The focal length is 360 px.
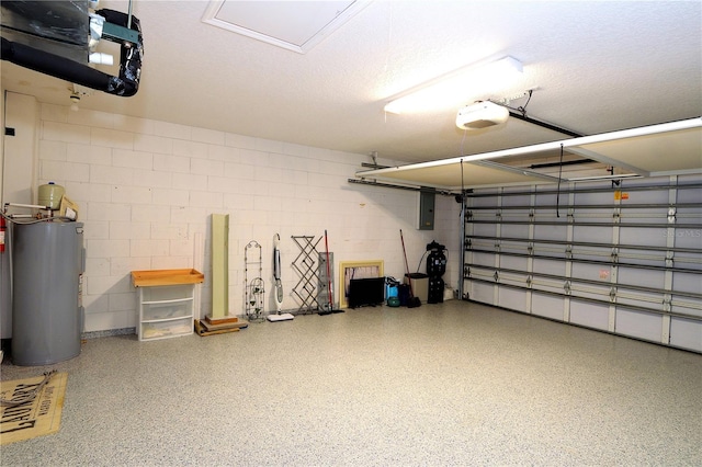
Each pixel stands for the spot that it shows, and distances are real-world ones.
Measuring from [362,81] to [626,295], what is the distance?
4.95 metres

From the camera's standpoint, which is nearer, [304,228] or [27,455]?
[27,455]

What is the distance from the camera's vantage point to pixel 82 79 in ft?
5.63

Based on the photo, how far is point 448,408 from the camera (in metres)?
2.91

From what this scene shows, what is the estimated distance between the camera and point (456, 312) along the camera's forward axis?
21.0 feet

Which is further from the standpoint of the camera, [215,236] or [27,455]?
[215,236]

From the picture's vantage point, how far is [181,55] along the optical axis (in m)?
2.86

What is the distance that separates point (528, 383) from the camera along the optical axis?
345 centimetres

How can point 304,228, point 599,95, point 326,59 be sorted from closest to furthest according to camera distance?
point 326,59
point 599,95
point 304,228

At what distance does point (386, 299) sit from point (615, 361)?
3.60 metres

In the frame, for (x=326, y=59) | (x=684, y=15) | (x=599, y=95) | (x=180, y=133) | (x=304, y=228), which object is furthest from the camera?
(x=304, y=228)

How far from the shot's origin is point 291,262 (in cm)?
584

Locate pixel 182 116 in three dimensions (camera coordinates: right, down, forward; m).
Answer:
(-2.10, -1.46, 4.51)

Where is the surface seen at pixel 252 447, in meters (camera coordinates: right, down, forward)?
(-0.63, 1.38, 2.32)

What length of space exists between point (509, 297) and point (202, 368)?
18.0ft

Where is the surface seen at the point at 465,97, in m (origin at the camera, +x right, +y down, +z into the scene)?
(1.09, -1.30, 3.43)

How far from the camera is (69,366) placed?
136 inches

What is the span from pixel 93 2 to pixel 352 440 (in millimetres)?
2939

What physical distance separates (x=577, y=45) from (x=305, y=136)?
3586 mm

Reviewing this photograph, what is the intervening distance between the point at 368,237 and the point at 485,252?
247 cm

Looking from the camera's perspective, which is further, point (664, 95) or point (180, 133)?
point (180, 133)

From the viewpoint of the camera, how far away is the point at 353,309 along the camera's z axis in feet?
20.8

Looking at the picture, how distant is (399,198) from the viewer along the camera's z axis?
7168 mm
